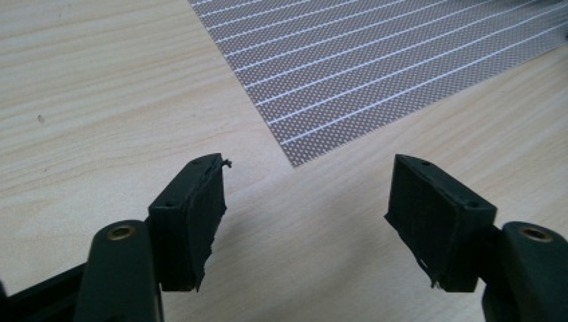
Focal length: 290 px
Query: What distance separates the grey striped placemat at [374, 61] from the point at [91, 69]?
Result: about 152 mm
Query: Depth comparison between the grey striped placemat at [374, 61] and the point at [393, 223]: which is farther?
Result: the grey striped placemat at [374, 61]
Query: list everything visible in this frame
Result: gripper fingers, striped woven mat, wood-grain table
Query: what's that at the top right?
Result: a grey woven mat with white stripes
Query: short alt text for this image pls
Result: Open black gripper over a pale wooden tabletop with a striped placemat
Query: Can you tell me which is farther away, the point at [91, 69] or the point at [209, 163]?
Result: the point at [91, 69]
